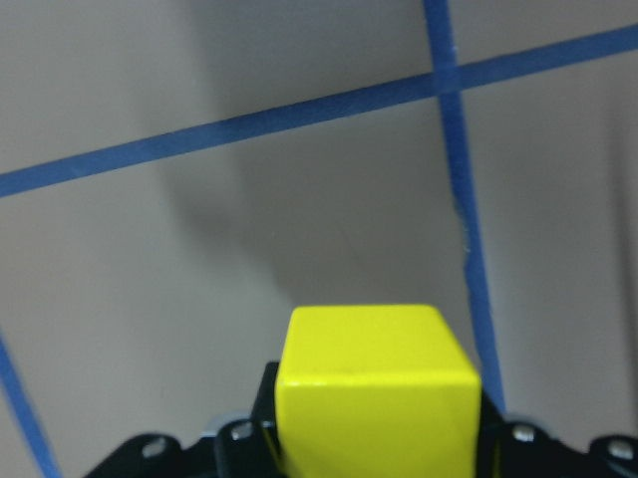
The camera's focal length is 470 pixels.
sensor-to-spot at (x=239, y=35) distance	20 centimeters
d(the spot at (x=261, y=98), the spot at (x=563, y=326))	19 centimeters
the spot at (x=261, y=98) depth	21 centimeters
the spot at (x=239, y=35) → the spot at (x=456, y=195) length	12 centimeters
the spot at (x=239, y=347) to the spot at (x=104, y=36) straight line	16 centimeters
the spot at (x=104, y=36) depth value	20 centimeters
